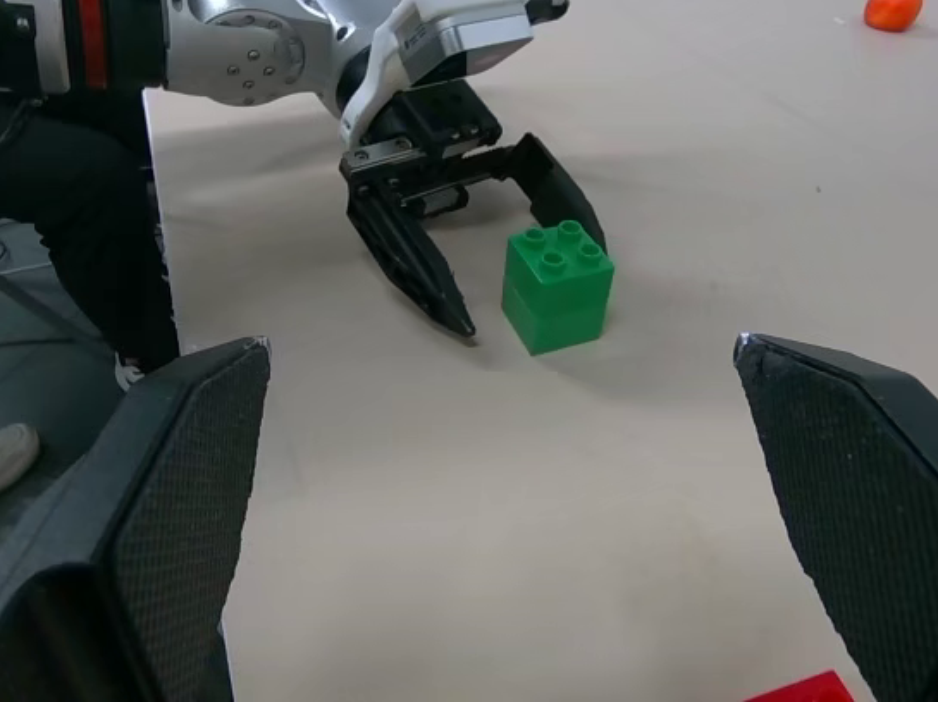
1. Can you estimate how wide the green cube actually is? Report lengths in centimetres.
roughly 4.3 centimetres
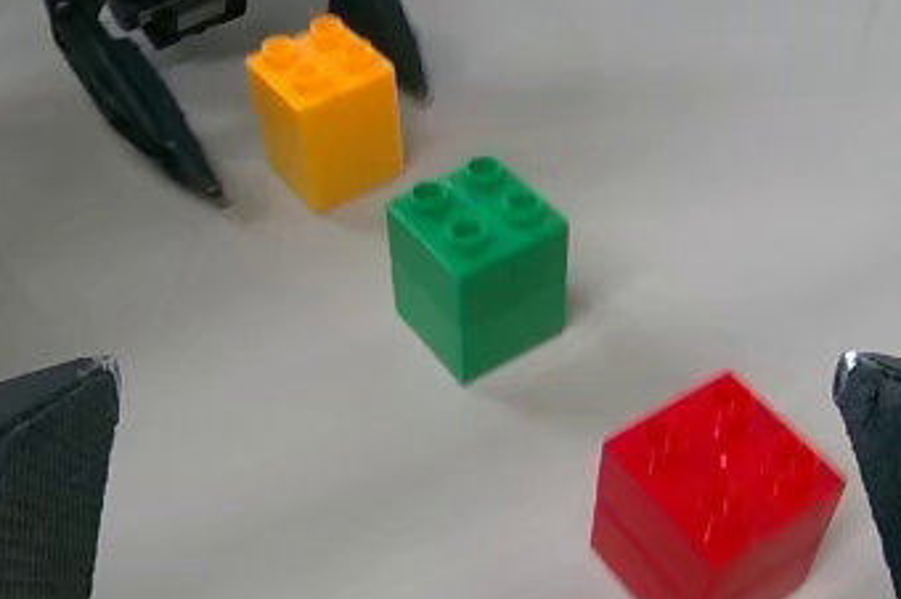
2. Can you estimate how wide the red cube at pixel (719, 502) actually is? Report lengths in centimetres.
roughly 4.2 centimetres
